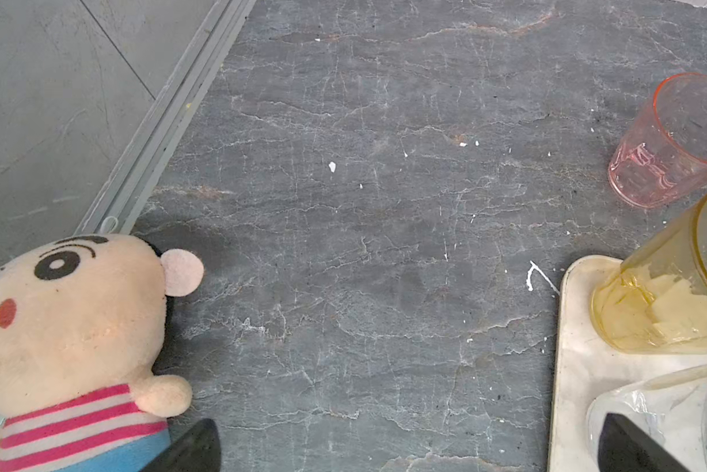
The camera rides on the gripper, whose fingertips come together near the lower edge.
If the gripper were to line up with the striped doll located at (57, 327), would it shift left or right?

left

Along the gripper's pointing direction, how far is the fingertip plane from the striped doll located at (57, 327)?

10.8 cm

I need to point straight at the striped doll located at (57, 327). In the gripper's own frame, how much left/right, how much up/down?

left by 20.0 cm and down by 5.8 cm

